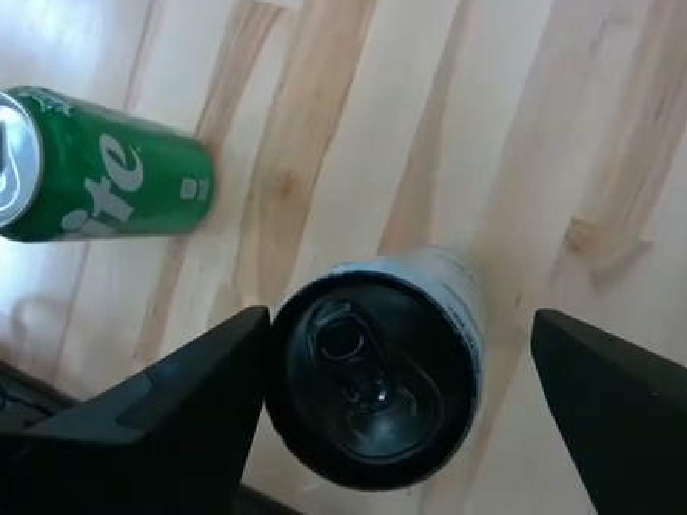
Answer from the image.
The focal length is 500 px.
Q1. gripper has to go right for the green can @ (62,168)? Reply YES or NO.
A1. NO.

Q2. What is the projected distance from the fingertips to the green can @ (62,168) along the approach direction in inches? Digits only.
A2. 3.7

